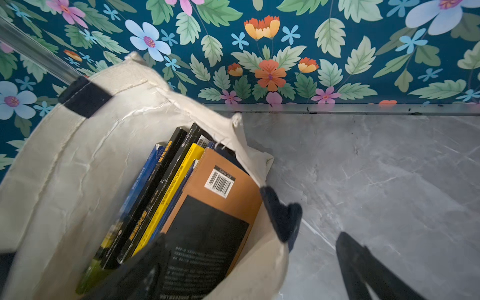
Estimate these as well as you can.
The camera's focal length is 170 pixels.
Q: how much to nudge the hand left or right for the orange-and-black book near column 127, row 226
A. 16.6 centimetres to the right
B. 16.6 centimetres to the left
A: B
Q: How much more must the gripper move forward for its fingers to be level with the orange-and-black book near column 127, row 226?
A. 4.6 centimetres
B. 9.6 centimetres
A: B
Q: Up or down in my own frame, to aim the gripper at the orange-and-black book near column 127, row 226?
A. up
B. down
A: B
